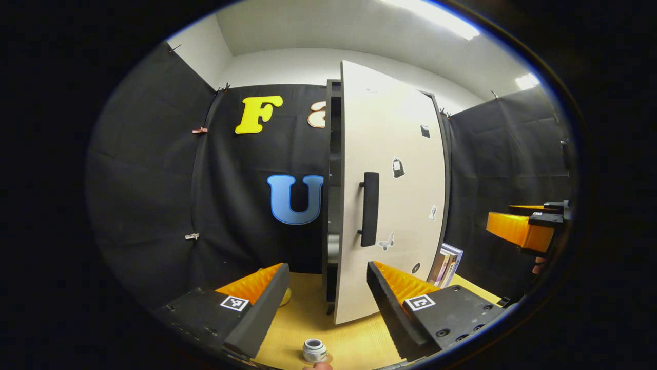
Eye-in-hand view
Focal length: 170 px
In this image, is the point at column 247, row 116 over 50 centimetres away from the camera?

Yes

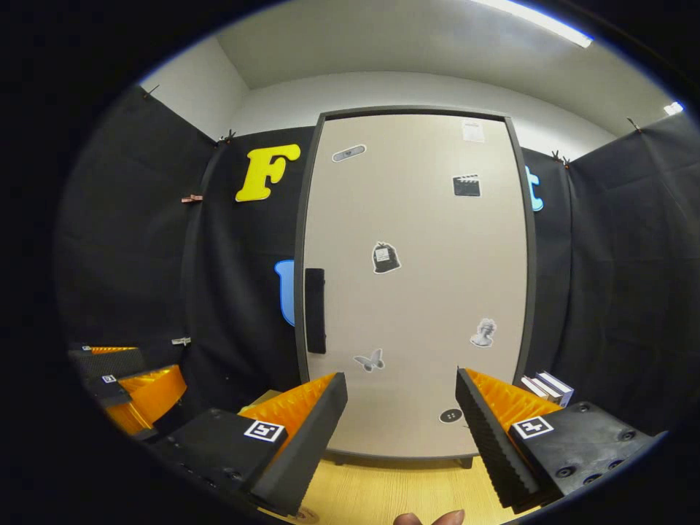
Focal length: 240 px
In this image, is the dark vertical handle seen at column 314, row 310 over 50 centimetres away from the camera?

No

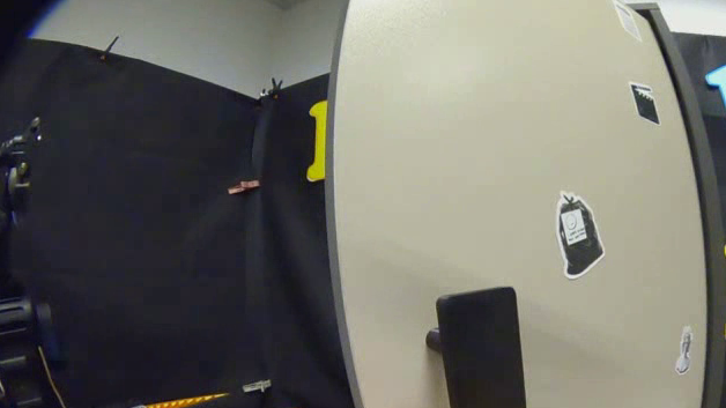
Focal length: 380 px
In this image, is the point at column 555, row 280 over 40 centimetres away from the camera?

No

